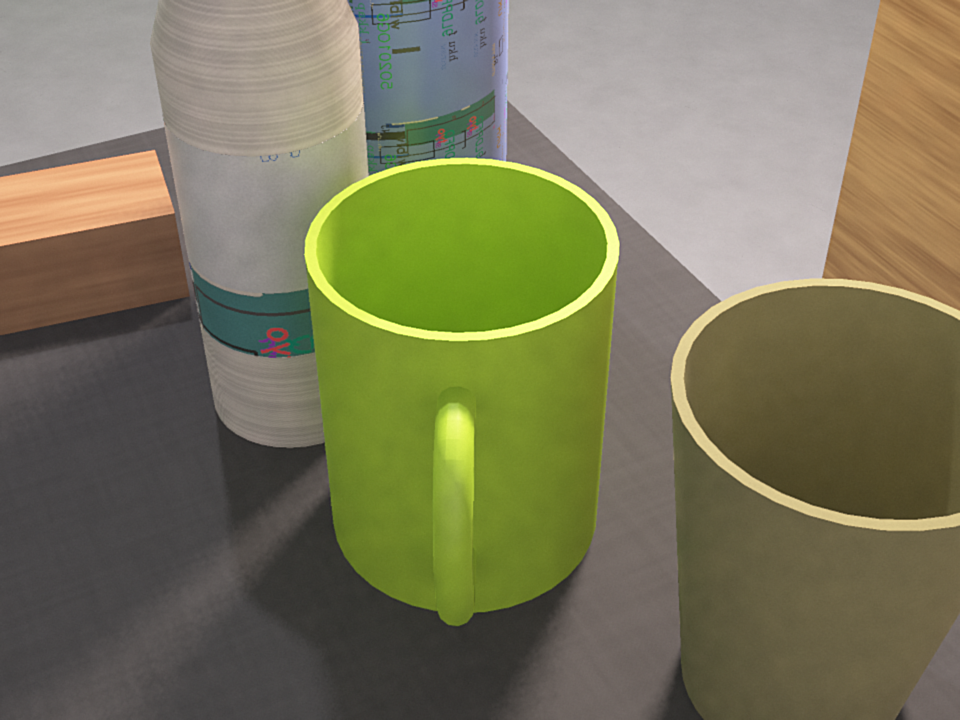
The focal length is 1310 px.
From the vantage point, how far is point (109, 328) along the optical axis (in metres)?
0.495

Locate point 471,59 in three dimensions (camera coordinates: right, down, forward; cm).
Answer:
(-0.3, -10.1, 43.7)

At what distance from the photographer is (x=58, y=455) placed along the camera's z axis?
442 millimetres

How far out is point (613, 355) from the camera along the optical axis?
482 millimetres

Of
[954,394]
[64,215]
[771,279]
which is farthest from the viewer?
[771,279]

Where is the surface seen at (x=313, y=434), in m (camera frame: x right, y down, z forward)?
(-0.057, 0.025, 0.443)

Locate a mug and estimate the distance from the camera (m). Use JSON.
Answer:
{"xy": [505, 382], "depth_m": 0.334}

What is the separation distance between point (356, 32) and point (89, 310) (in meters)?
0.182

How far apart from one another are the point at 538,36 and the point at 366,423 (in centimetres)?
186.9

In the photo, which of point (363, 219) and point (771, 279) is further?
point (771, 279)

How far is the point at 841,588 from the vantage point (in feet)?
0.947

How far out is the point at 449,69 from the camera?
433mm

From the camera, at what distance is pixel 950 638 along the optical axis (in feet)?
1.259

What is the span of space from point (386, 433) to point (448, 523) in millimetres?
43

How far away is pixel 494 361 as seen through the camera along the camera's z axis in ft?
1.077

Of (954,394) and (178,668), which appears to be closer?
(954,394)

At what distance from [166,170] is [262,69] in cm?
23.8

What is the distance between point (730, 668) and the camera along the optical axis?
0.333 meters
